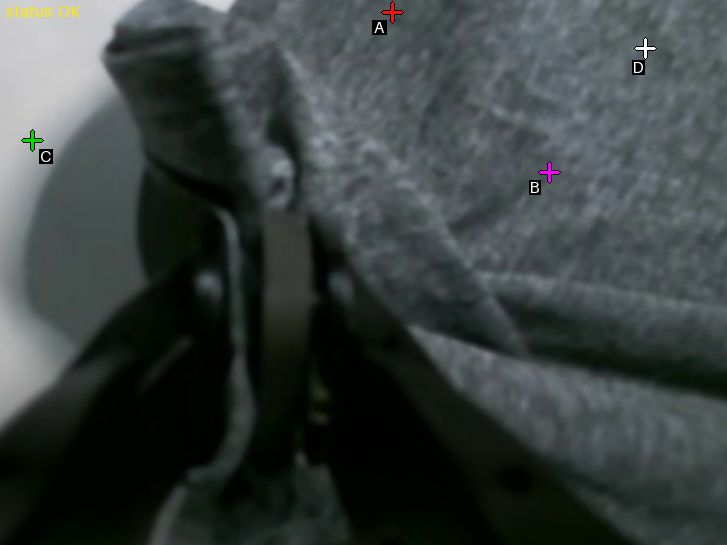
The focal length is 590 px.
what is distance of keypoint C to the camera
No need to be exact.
127 mm

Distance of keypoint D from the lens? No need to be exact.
192 mm

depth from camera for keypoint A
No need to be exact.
159 mm

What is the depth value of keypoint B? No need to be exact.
171 mm

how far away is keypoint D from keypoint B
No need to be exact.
55 mm

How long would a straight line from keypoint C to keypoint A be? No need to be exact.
97 mm

